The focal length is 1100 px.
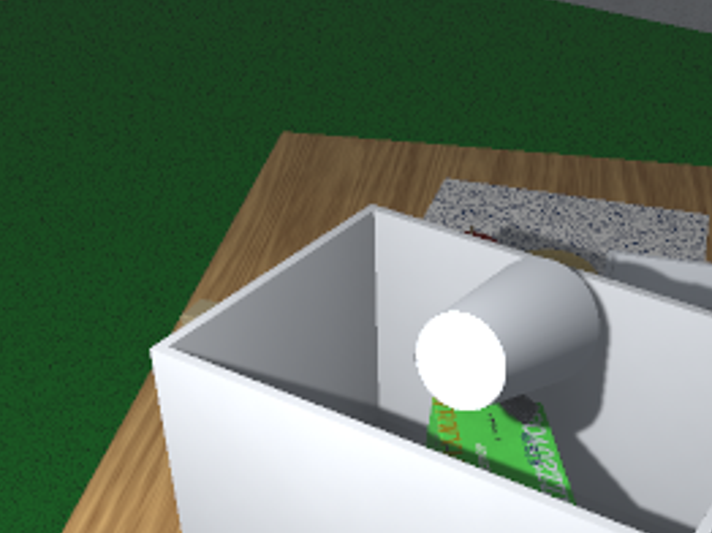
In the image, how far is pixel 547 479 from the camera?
0.62m

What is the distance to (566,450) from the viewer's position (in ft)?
2.35

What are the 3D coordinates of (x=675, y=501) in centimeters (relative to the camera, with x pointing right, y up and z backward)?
(20.4, -15.0, -68.1)

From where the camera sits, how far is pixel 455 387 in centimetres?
59.0

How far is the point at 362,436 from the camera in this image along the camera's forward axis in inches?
20.83

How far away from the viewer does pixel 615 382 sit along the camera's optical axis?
670 mm

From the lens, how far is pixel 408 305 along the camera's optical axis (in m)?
0.74

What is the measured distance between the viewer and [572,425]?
2.314ft

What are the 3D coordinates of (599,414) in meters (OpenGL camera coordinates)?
(0.154, -0.093, -0.688)

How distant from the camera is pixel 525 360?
23.00 inches

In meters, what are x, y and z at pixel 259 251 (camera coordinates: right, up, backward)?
(-0.084, 0.012, -1.036)

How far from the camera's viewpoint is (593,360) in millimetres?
673
